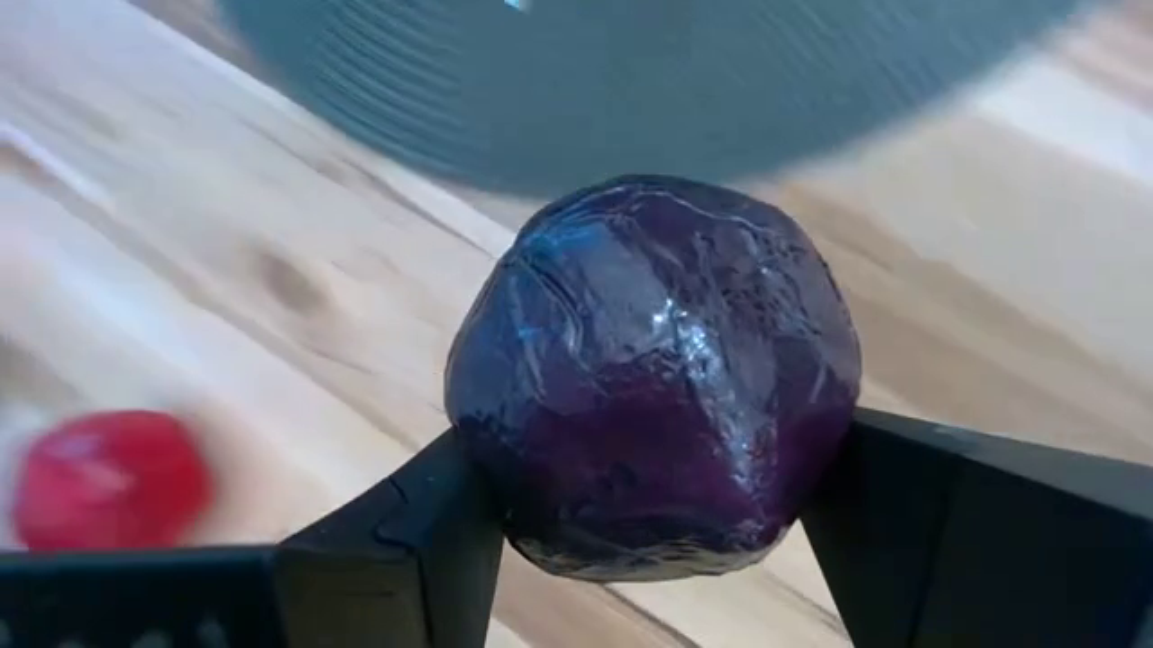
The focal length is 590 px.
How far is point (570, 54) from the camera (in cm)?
17.8
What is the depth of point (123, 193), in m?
0.255
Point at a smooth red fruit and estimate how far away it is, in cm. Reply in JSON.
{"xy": [114, 483], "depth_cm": 22.0}
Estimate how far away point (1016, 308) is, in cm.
14.9
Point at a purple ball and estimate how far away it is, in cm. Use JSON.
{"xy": [654, 371], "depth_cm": 7.2}
